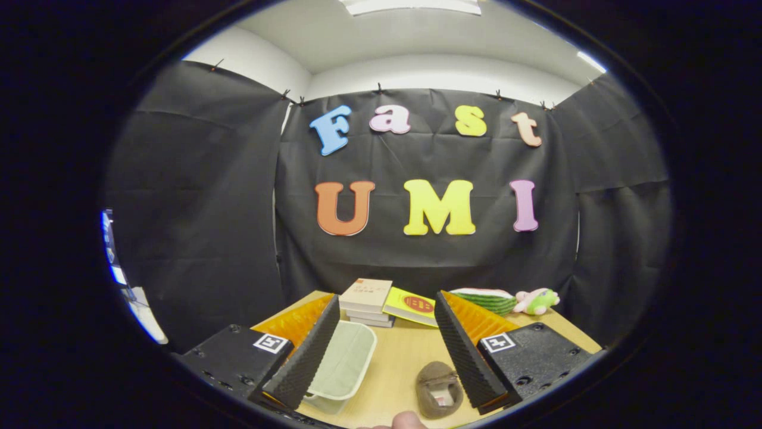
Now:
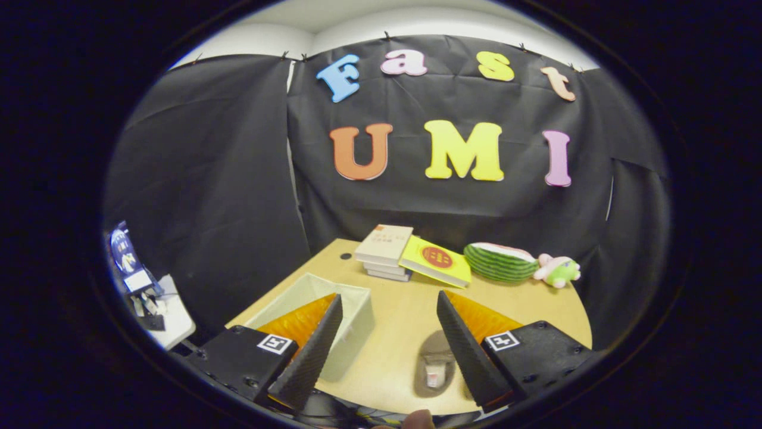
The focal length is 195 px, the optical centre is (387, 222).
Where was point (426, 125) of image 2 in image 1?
[405, 184]
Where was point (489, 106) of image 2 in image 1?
[462, 163]
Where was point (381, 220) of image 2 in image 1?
[360, 275]
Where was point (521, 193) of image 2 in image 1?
[492, 242]
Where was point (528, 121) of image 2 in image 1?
[497, 173]
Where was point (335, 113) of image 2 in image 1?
[322, 166]
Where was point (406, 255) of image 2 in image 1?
[389, 303]
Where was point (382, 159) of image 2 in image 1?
[363, 216]
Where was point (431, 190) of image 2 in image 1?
[409, 246]
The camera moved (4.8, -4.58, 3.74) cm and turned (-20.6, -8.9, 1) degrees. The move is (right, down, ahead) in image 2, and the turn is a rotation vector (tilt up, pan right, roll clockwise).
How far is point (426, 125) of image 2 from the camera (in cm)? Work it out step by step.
Match in image 1: (405, 184)
Lens distortion: too large to triangulate
Estimated depth ≈ 75.5 cm
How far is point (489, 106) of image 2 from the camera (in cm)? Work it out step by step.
Match in image 1: (462, 163)
Lens distortion: too large to triangulate
Estimated depth ≈ 62.5 cm
